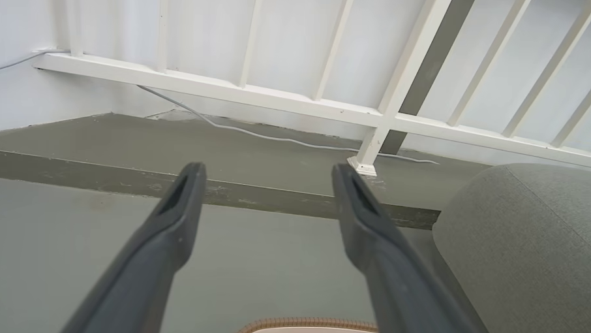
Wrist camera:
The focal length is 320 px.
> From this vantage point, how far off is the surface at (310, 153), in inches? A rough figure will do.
38 inches
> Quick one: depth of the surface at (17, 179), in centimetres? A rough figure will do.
64 centimetres
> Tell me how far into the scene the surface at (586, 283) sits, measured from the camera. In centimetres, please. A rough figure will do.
45 centimetres
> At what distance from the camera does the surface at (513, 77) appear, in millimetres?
1053 millimetres
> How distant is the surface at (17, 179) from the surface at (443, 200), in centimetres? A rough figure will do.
107 centimetres
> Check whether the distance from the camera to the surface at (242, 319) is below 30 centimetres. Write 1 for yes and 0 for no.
0
